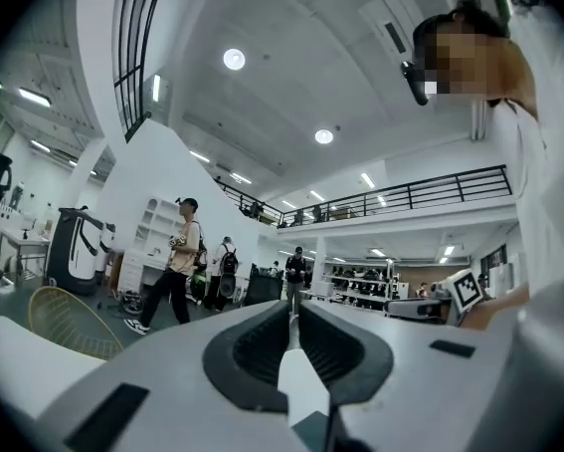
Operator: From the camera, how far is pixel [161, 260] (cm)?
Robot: I'd estimate 243 cm.
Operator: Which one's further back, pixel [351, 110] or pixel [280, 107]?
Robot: The farther one is pixel [280, 107].
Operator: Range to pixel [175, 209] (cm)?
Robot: About 282 cm from the camera.
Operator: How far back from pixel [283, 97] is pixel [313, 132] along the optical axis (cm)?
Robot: I'd say 93 cm.
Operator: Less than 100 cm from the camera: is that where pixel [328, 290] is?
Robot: no
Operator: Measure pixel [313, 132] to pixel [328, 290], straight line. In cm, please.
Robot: Around 486 cm.
